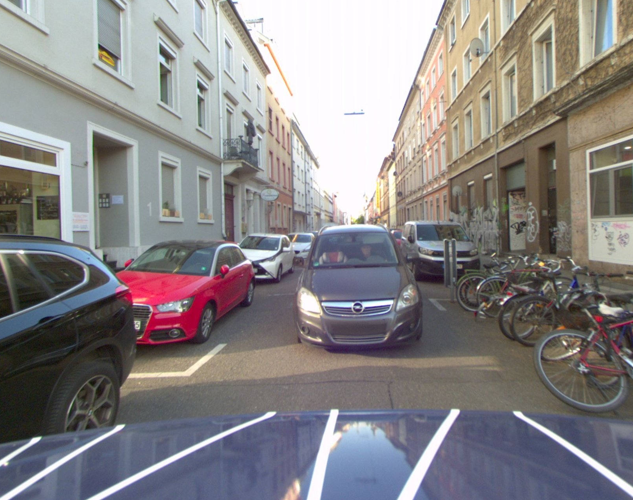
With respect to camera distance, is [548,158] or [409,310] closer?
[409,310]

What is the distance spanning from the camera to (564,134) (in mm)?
9586

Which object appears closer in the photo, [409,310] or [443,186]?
[409,310]

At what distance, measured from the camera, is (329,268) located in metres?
6.67

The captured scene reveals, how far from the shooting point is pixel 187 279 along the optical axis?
5.72m

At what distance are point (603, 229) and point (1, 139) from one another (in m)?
12.4

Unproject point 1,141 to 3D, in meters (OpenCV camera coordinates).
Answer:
(-5.25, -1.84, 6.20)

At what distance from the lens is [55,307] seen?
2.72 meters

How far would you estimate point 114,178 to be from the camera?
974cm

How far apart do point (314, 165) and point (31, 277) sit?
49.1 m

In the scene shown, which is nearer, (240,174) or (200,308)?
(200,308)

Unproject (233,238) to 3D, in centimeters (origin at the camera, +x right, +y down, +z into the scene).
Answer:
(-411, -60, 1829)

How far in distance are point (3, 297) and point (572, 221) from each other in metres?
11.4

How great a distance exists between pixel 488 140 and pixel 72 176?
592 inches

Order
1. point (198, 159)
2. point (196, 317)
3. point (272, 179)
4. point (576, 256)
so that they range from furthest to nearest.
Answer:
point (272, 179)
point (198, 159)
point (576, 256)
point (196, 317)

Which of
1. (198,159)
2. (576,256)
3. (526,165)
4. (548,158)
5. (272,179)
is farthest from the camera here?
(272,179)

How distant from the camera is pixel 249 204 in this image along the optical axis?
18.8m

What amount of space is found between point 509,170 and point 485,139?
2803mm

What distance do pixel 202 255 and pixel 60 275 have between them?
141 inches

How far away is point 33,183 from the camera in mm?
7465

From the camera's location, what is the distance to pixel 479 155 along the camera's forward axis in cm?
1672

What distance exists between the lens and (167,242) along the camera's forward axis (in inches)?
451

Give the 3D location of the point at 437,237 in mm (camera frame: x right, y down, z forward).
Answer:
(4078, -427, 11710)
